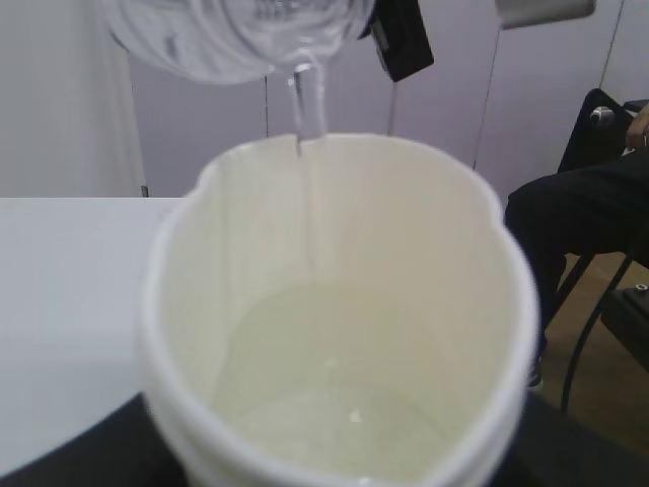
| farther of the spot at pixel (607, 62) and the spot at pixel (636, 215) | the spot at pixel (607, 62) |
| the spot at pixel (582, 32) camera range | 1.484 metres |
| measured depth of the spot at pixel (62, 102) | 0.968 metres |
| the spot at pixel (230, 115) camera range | 1.365 metres |
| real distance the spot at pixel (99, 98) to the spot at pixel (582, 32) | 1.342 metres |
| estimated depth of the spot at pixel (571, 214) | 1.005 metres |
